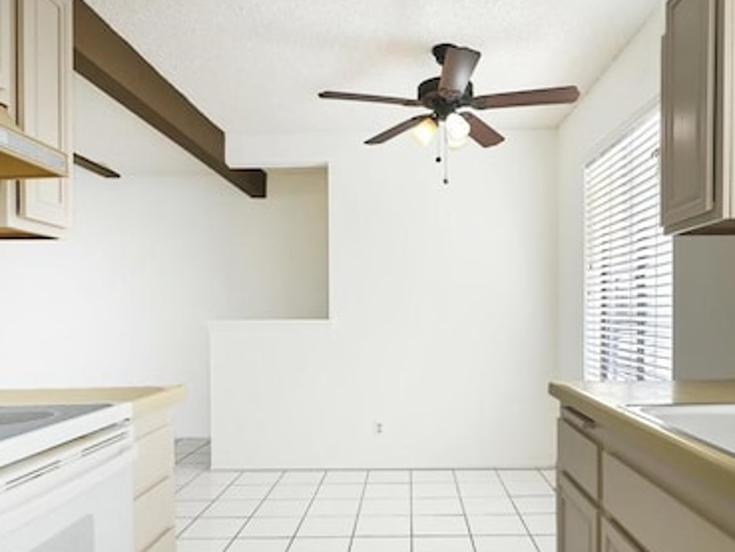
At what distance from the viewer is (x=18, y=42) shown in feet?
5.86

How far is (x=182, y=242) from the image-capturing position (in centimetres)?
515

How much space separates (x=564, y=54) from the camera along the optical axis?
2.87 metres

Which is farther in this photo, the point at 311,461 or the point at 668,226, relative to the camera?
the point at 311,461

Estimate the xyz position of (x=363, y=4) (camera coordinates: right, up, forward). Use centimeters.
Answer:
(0, 119, 247)

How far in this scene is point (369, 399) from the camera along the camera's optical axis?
3959mm

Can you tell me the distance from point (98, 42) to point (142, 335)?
10.2ft

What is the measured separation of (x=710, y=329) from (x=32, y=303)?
5489 mm

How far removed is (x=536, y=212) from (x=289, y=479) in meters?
2.67

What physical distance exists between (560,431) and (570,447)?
0.10m

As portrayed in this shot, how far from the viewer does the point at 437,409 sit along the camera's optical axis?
391 cm

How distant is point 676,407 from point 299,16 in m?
2.29

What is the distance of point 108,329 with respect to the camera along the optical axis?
5.13 meters

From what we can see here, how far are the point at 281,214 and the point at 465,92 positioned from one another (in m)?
2.67

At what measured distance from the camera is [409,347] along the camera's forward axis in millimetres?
3962

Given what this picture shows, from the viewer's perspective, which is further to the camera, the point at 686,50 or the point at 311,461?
the point at 311,461

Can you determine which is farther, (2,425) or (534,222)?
(534,222)

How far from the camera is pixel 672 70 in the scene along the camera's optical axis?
1.64 m

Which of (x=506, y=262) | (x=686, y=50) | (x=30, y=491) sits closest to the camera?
(x=30, y=491)

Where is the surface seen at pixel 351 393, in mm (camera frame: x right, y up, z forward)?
(-107, -907, 3977)

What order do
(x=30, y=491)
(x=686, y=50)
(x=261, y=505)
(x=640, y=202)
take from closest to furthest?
(x=30, y=491) < (x=686, y=50) < (x=640, y=202) < (x=261, y=505)

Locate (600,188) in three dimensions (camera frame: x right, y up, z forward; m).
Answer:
(1.41, 0.51, 3.14)

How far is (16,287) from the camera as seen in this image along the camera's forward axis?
5.21m
